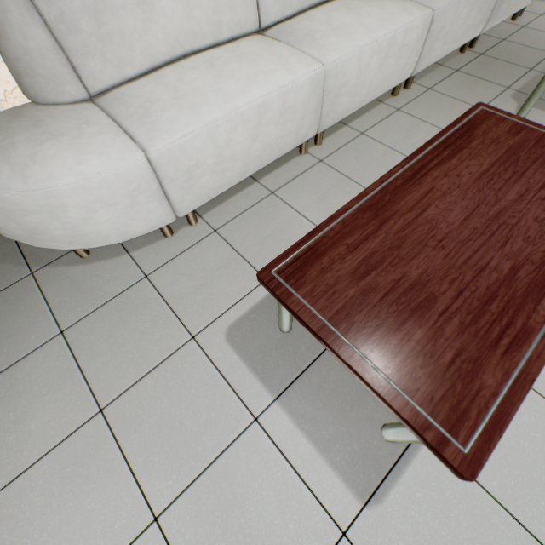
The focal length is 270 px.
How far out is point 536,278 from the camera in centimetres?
92

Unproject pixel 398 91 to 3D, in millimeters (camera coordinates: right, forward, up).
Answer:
(1160, 2500, 1660)

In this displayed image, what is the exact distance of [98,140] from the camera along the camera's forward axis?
4.14 feet

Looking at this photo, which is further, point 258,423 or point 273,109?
point 273,109

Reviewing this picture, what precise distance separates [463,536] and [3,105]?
288 centimetres

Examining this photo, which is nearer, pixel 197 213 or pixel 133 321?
pixel 133 321

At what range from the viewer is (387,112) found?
94.5 inches

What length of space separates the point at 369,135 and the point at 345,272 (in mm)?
1788

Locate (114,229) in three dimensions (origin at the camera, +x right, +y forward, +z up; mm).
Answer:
(-832, 1436, 227)

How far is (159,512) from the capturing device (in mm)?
1050

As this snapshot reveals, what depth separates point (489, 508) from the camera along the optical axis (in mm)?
1021

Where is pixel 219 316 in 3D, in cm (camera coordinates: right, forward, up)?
(-29, 146, -23)

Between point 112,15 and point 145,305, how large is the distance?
1.47 meters

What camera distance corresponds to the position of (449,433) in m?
0.70

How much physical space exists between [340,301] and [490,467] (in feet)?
3.14

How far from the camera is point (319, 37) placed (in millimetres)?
1767

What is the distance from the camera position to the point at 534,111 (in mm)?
2336

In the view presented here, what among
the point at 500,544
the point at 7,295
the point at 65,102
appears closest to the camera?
the point at 500,544

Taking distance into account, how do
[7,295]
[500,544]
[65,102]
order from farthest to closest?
[7,295], [65,102], [500,544]

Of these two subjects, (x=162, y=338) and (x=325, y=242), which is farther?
(x=162, y=338)

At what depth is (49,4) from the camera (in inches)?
48.1

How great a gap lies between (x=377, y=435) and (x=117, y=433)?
3.69 ft

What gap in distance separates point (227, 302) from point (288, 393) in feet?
1.84
